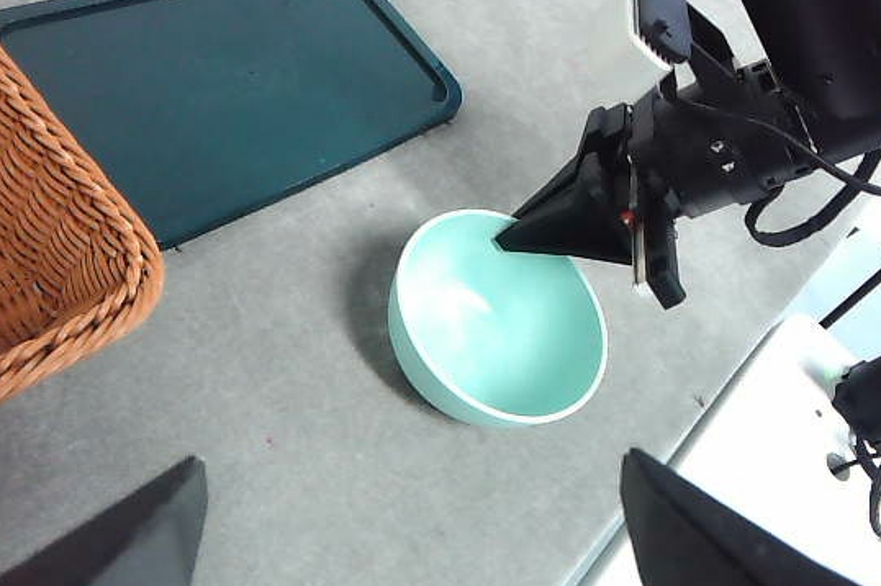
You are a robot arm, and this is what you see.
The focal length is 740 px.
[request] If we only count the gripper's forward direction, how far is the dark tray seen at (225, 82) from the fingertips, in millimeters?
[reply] 353 mm
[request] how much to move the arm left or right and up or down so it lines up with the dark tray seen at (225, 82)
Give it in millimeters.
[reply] 115 mm left; 35 mm up
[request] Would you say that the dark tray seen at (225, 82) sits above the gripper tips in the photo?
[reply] yes
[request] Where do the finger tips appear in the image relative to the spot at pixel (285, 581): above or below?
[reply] above
